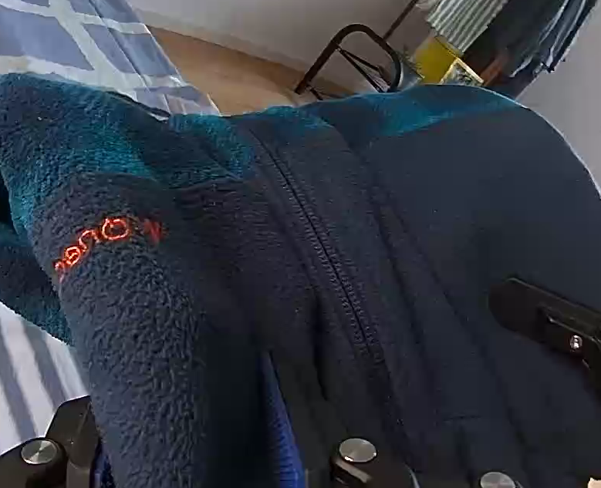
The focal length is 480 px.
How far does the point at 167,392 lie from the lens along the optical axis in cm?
8.2

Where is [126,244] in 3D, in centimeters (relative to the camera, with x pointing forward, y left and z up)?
(9.1, 3.4, 0.0)

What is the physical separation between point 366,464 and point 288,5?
1957 millimetres

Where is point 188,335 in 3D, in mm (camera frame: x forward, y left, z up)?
(88, 21, -18)

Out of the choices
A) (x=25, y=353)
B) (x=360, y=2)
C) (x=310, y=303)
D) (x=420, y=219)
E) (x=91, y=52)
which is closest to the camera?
(x=310, y=303)

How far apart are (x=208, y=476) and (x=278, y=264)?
0.202 feet

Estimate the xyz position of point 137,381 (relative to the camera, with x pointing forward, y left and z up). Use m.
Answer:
(0.081, 0.029, -0.025)

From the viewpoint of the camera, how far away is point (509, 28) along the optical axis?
211.8 cm

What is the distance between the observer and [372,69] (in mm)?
1946

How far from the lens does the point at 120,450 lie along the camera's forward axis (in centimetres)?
7.5

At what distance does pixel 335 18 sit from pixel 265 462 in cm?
214.6

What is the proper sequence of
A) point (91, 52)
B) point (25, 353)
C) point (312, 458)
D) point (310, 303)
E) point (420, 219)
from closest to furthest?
point (312, 458), point (310, 303), point (420, 219), point (25, 353), point (91, 52)

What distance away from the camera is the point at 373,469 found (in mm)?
79

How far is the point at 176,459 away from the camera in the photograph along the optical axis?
0.077m

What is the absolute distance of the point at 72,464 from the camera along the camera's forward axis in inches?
2.80

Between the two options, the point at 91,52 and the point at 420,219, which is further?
the point at 91,52

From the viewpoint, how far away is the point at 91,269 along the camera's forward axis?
0.286 ft

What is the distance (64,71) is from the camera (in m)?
0.420

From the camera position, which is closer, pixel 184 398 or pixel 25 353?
pixel 184 398

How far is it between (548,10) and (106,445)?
101.91 inches

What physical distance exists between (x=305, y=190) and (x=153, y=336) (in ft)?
0.247

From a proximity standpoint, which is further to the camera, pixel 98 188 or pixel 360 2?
pixel 360 2

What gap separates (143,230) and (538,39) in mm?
2539
